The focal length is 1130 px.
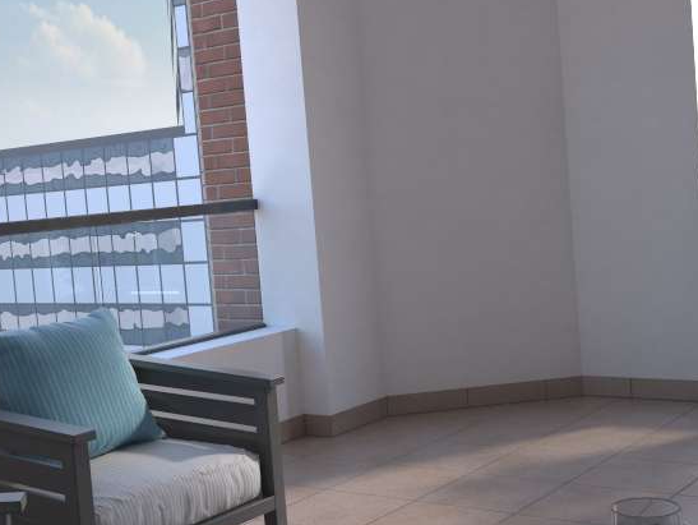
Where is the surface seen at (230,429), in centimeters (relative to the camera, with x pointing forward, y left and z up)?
(347, 36, -51)

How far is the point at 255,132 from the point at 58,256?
126cm

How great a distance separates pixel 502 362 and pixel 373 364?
65cm

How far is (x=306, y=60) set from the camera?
5.05 m

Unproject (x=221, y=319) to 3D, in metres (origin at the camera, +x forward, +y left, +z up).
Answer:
(5.07, 0.57, -0.26)

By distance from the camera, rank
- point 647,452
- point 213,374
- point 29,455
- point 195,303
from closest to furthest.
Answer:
point 29,455
point 213,374
point 647,452
point 195,303

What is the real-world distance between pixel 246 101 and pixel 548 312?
179cm

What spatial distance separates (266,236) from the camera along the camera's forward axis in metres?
5.25

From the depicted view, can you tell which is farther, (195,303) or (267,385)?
(195,303)

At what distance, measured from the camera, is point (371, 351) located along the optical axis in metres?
5.41

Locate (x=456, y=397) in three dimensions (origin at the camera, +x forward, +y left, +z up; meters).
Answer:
(5.55, -0.52, -0.66)

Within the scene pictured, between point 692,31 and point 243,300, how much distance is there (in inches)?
93.4

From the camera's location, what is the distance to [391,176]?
543 centimetres

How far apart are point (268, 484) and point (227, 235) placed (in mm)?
1960

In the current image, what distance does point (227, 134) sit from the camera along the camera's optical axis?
532 centimetres

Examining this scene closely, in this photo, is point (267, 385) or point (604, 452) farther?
point (604, 452)

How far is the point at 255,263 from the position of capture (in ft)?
17.3

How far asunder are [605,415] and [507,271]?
85 cm

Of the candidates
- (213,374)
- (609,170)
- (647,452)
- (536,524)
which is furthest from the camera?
(609,170)

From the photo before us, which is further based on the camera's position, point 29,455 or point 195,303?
point 195,303

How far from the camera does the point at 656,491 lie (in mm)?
3949

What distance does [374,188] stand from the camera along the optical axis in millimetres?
5425

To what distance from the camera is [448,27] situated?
5.43 m
